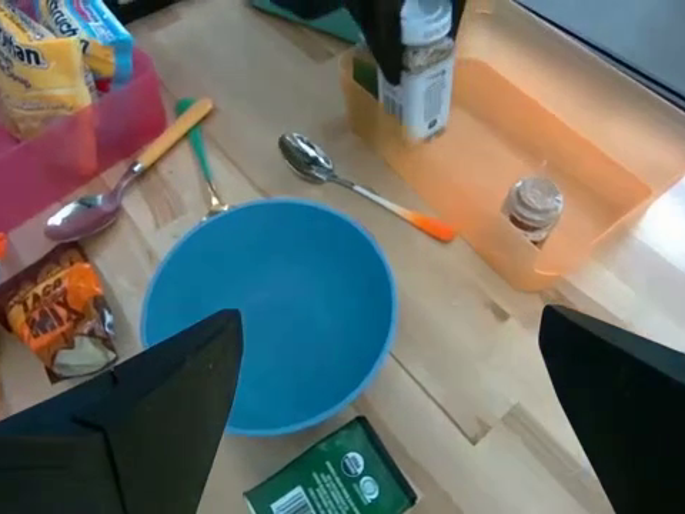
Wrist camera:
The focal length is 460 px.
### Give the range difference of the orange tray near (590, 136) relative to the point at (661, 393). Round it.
35 centimetres

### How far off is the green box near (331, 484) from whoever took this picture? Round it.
26 centimetres

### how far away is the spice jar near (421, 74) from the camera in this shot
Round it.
32 centimetres

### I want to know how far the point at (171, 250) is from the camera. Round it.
29 centimetres

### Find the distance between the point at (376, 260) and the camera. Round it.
29 centimetres

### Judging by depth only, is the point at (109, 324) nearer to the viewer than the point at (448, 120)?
yes

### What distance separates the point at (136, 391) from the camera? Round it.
7 centimetres

